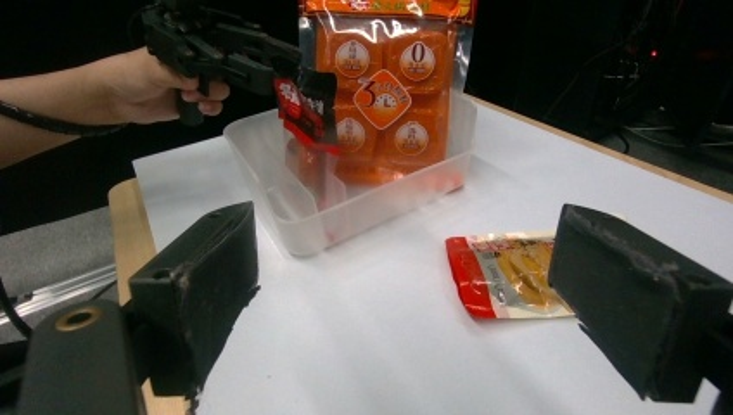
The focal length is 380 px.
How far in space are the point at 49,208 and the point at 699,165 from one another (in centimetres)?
245.1

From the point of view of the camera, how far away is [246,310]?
307mm

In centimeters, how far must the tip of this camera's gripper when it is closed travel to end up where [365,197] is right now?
22.8

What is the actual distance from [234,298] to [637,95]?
211.6 cm

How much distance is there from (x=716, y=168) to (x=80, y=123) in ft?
6.542

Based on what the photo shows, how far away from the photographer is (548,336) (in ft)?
0.878

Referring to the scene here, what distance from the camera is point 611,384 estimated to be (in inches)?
9.33

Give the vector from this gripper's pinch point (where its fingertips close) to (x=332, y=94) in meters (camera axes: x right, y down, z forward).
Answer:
(-0.034, -0.092, 0.172)

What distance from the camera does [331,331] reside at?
0.934 feet

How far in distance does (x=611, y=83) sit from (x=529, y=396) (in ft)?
5.759

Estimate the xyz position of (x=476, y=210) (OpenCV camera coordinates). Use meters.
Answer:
(0.114, 0.003, 0.389)

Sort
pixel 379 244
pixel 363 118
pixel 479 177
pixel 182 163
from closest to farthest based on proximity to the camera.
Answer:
pixel 379 244 < pixel 363 118 < pixel 479 177 < pixel 182 163

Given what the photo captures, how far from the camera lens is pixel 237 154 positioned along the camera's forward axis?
1.174ft

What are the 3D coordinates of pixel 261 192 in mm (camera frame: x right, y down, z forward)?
(-89, -12, 323)

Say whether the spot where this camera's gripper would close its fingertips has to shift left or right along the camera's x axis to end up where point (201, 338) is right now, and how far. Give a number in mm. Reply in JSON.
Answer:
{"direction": "left", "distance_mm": 39}

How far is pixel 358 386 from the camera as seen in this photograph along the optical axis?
249 millimetres

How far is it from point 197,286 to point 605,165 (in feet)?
1.592

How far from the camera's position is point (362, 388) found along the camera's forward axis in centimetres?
24.7

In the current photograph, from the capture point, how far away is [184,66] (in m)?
0.309

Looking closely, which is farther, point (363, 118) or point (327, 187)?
point (363, 118)

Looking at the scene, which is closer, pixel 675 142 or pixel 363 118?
pixel 363 118

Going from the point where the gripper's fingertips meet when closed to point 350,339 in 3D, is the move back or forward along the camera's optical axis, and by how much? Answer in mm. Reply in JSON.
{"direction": "forward", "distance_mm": 165}

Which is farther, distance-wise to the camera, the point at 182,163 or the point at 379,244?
the point at 182,163

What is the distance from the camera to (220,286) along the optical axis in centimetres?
7.5

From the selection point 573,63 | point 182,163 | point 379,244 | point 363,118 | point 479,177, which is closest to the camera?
point 379,244

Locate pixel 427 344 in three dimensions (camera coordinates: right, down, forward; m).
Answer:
(0.045, 0.099, 0.269)

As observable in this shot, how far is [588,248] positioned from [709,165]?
6.405ft
